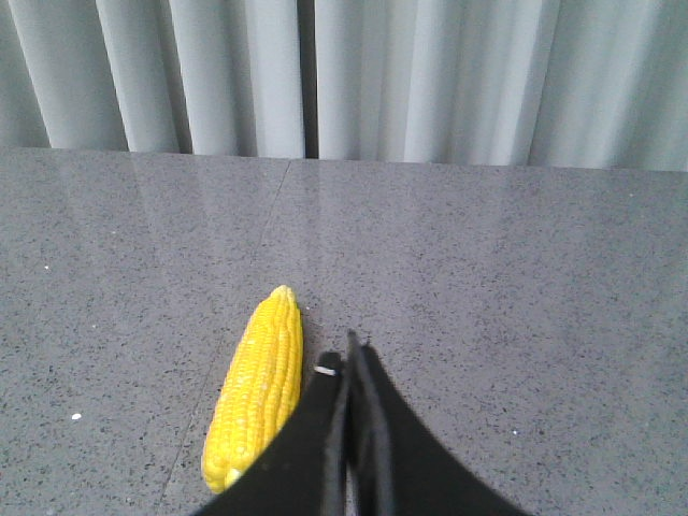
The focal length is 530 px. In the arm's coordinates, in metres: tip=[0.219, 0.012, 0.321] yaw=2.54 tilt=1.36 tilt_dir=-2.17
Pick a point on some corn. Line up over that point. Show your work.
Corn: pixel (261, 389)
Going straight down, the gripper lands: below the image
Error right in the image ≈ -0.059 m
Error up in the image ≈ 0.145 m
Image right, in the arm's axes = (cos(yaw), sin(yaw)) = (cos(2.54), sin(2.54)) = (-0.824, 0.566)
Image up, in the arm's axes = (-sin(yaw), cos(yaw)) = (-0.566, -0.824)
Move = error right * image right + error up * image up = -0.059 * (-0.824, 0.566) + 0.145 * (-0.566, -0.824) = (-0.033, -0.153) m
New position = tip + move = (0.219, 0.012) + (-0.033, -0.153) = (0.186, -0.141) m
Length of the move = sqrt((-0.033)^2 + (-0.153)^2) = 0.157 m
Lined up to begin with (within 0.02 m)? 0.157 >= 0.02, so no
